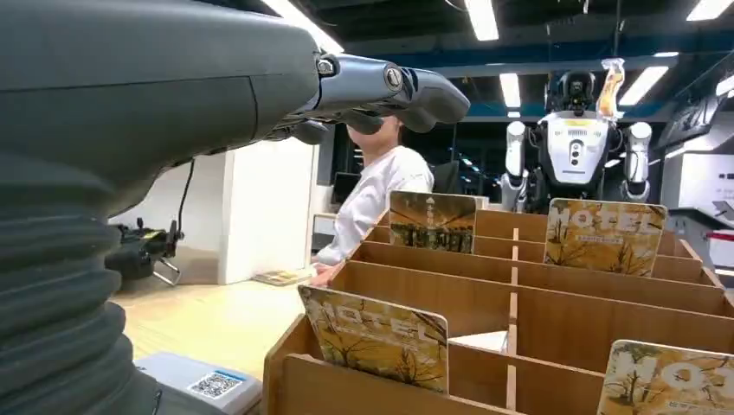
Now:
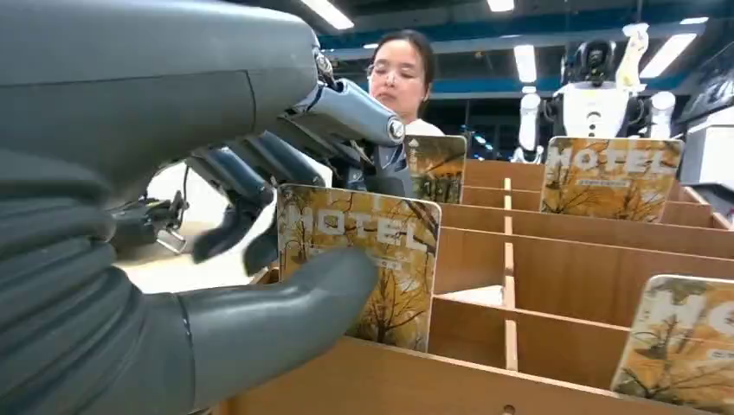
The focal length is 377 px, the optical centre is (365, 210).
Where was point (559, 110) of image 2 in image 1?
[544, 137]
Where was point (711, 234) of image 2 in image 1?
[698, 290]
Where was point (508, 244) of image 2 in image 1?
[513, 294]
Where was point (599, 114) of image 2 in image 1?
[581, 142]
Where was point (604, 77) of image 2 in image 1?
[585, 107]
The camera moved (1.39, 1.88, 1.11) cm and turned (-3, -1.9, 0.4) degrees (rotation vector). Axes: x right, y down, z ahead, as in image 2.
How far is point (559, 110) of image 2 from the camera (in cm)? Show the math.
Same point in image 1: (544, 137)
Lens distortion: small
Without the rotation = (544, 137) rotated by (3, 1.9, -0.4) degrees = (561, 114)
Disparity in y = 114 - 110 = 4 px, too small to triangulate
Estimated depth ≈ 204.5 cm
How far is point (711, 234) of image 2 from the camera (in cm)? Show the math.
Same point in image 1: (698, 290)
Lens distortion: small
Without the rotation = (698, 290) rotated by (3, 1.9, -0.4) degrees = (718, 269)
Disparity in y = 269 - 234 = 35 px
Pixels from centre = 269 - 210 = 59 px
Depth = (focal length × move down - pixels from centre × move ahead) / disparity = (377 × 1.88 - 59 × 1.11) / 35 = (708.76 - 65.49) / 35 = 643.27 / 35 = 18.4 cm
